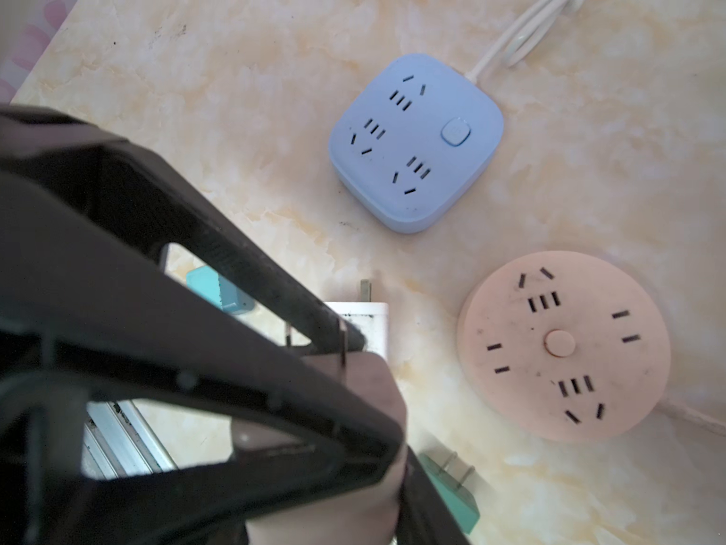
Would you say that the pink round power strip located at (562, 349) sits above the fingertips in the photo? yes
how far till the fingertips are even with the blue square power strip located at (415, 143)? about 17.1 cm
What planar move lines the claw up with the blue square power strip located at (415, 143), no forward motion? 6.4 cm to the right; 7.2 cm up
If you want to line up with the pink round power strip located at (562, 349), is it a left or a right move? right
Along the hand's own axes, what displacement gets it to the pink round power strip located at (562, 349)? 13.7 cm to the right; 2.2 cm down; 8.4 cm forward
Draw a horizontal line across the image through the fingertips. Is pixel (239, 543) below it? yes
